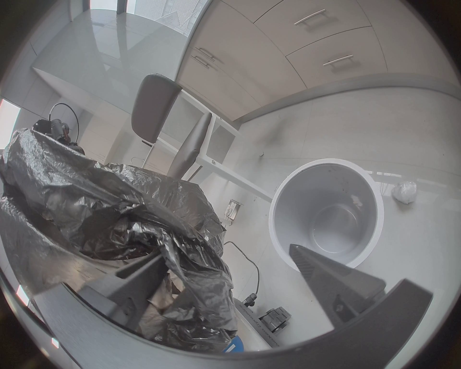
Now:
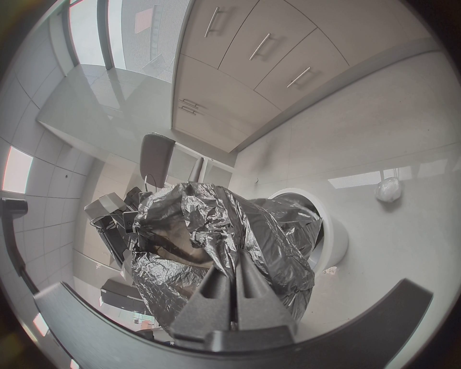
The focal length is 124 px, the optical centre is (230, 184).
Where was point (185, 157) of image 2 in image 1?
[185, 113]
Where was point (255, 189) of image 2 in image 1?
[258, 163]
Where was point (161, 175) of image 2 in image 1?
[156, 128]
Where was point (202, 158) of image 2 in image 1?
[210, 113]
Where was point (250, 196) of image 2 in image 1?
[251, 170]
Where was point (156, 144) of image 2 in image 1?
[158, 88]
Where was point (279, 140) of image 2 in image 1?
[295, 118]
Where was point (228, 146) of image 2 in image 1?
[234, 113]
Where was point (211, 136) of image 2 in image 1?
[218, 98]
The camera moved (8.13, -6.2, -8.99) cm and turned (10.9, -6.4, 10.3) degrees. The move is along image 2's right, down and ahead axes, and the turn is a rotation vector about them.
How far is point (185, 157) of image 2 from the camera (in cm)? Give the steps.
Same point in image 1: (185, 113)
Lens distortion: too large to triangulate
Estimated depth ≈ 117.0 cm
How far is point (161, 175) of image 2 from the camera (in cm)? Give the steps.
Same point in image 1: (156, 128)
Lens distortion: too large to triangulate
Estimated depth ≈ 77.3 cm
